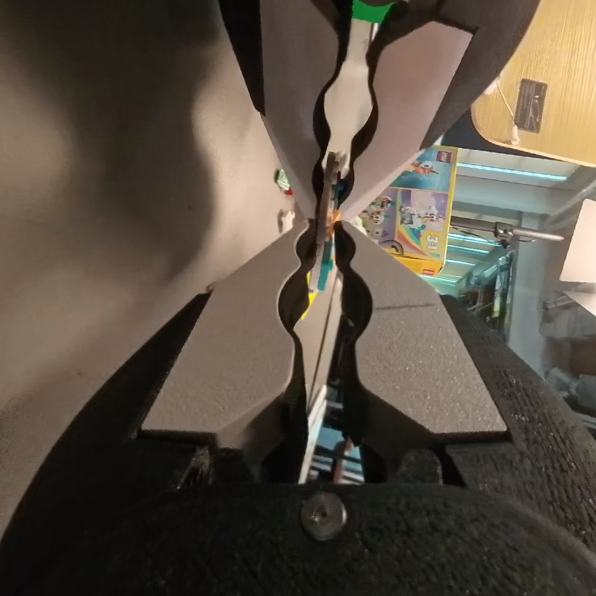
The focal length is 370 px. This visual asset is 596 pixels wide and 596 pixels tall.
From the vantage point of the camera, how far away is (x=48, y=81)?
8.0cm

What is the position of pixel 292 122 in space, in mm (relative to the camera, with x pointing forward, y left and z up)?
(130, 1, 65)

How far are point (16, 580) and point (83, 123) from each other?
0.088 meters

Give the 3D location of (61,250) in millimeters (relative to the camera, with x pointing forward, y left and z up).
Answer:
(96, 57, 13)

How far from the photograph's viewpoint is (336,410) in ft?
15.930

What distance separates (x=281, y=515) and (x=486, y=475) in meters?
0.032

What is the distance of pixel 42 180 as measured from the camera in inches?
3.38

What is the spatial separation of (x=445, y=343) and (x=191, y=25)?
0.416 feet

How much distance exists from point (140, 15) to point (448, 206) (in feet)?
1.509

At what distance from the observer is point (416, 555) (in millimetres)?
49

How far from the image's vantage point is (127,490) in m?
0.063

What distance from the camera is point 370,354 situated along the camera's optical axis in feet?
0.262

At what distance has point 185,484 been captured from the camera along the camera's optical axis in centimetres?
6.3

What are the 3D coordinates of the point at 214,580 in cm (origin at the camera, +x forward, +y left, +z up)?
(5.0, 0.9, -3.3)

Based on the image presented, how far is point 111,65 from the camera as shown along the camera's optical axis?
0.308 feet

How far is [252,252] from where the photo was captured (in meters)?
0.216
